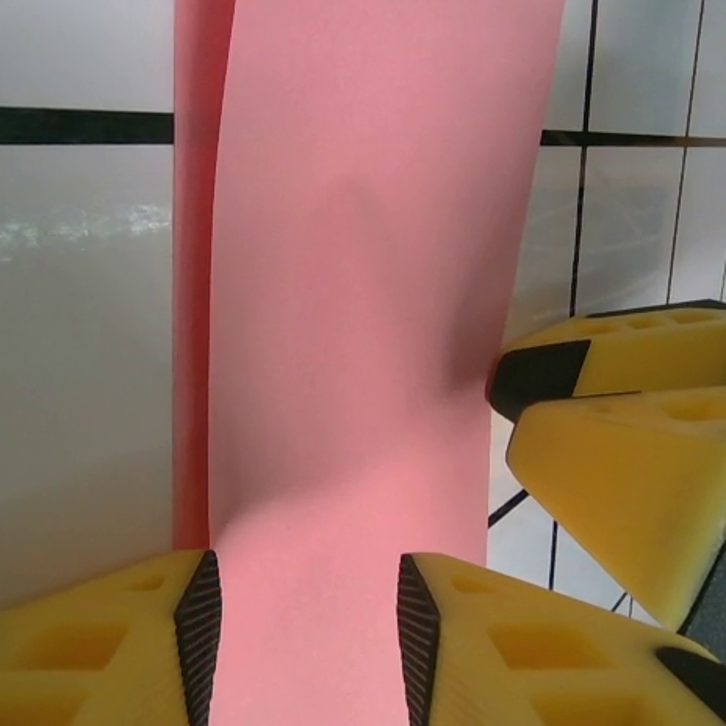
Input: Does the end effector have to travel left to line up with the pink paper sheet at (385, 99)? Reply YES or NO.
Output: NO
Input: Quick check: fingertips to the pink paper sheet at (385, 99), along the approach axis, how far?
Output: 2.0 in
